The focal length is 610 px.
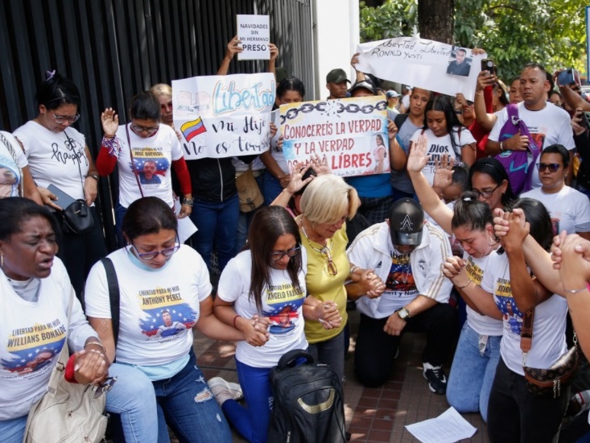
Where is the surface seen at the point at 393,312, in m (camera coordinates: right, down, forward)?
(0.76, 0.71, 4.77)

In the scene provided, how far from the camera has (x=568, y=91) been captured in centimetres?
544

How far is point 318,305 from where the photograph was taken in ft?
12.9

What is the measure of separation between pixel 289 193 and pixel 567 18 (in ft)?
48.4

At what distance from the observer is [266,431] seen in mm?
3762

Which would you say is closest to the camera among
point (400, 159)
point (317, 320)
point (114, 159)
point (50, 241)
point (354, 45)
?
point (50, 241)

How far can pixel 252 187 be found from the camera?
6.26m

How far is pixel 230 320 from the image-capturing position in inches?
146

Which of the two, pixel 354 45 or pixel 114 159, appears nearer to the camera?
pixel 114 159

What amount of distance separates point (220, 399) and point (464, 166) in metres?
2.94

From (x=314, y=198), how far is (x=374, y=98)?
6.61 ft

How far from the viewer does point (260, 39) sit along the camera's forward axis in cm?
634

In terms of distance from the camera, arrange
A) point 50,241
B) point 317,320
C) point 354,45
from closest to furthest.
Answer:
point 50,241 → point 317,320 → point 354,45

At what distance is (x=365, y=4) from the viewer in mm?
20693

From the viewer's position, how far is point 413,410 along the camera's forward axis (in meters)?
4.33

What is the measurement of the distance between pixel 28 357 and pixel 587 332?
2353 millimetres

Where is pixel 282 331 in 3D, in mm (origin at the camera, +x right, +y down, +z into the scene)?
(-75, 680, 3775)

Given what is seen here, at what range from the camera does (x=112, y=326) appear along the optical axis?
10.7ft

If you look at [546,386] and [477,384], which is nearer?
[546,386]

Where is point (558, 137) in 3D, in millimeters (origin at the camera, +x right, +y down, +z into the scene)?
(2391, -764, 5578)

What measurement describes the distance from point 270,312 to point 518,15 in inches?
621

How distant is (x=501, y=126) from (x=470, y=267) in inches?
79.2

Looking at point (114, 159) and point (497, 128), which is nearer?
point (114, 159)
